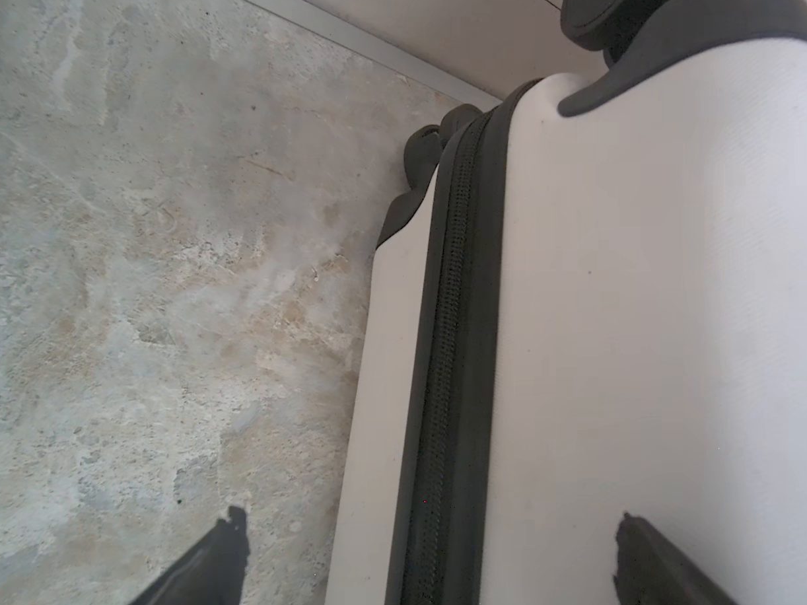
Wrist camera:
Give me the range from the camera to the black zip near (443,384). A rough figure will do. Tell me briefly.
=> It's roughly 15cm from the lens.
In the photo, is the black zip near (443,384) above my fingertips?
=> Yes.
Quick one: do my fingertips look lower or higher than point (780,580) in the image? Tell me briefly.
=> The fingertips are higher in the image.
